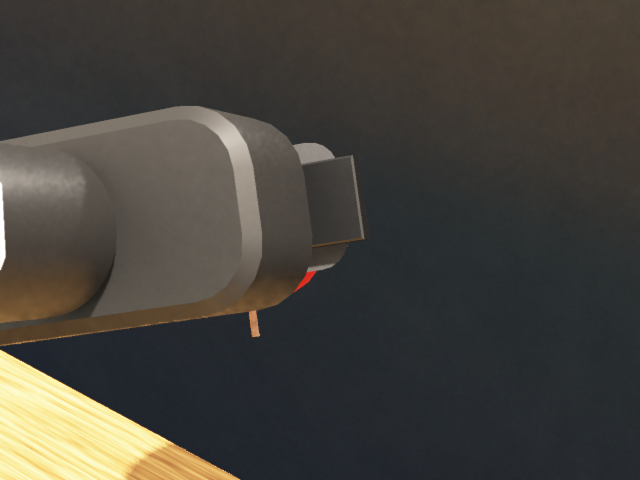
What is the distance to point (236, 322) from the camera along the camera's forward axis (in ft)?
3.085

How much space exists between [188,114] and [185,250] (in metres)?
0.032

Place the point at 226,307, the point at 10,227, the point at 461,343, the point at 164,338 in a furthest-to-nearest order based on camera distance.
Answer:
1. the point at 164,338
2. the point at 461,343
3. the point at 226,307
4. the point at 10,227

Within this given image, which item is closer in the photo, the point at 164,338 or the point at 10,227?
the point at 10,227

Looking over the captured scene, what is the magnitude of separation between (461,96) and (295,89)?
12.0 cm

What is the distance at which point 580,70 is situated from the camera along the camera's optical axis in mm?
683

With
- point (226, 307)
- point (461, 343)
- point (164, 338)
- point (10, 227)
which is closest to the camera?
point (10, 227)

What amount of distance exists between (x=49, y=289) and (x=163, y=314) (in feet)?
0.105

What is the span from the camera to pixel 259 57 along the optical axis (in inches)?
32.42

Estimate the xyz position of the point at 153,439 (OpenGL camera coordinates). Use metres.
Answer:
(-0.076, -0.091, -0.627)

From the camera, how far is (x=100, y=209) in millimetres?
321

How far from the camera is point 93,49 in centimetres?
92.1

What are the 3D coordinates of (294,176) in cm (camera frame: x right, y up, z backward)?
(-0.6, 1.6, -34.7)

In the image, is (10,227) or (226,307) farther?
(226,307)

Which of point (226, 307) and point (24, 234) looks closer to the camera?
point (24, 234)

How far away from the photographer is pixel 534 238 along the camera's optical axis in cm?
74.5

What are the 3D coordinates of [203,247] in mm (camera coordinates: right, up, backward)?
(-27, -2, -323)

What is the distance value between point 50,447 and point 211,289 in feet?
1.071

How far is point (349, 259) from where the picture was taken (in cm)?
84.4

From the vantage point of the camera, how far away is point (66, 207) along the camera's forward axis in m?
0.306

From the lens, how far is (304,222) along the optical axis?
34.9cm

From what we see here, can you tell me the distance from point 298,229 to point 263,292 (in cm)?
2.0

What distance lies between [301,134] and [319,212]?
0.474 m
